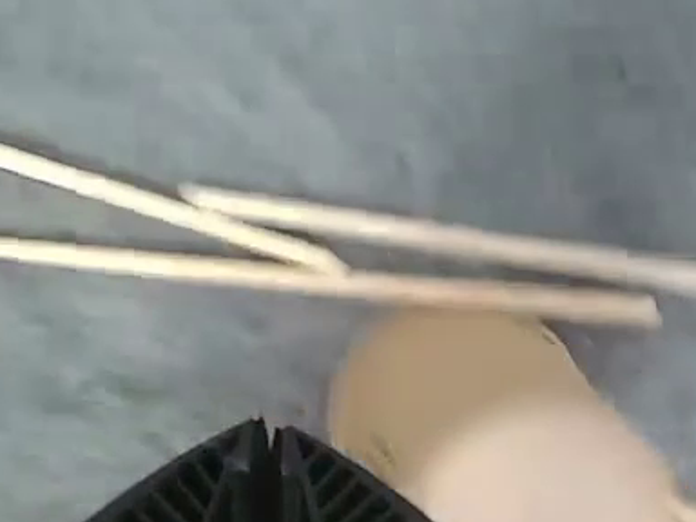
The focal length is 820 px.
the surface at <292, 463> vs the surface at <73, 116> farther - the surface at <73, 116>
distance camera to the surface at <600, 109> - 9.5in
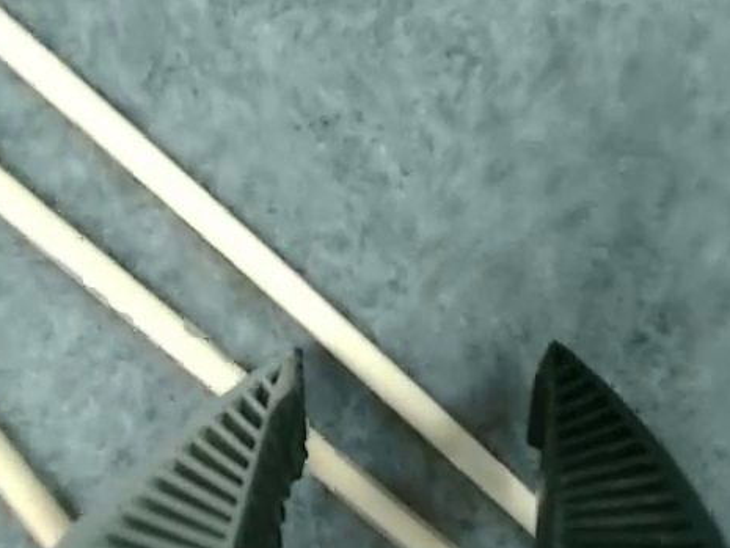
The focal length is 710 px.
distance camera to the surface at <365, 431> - 5.9in
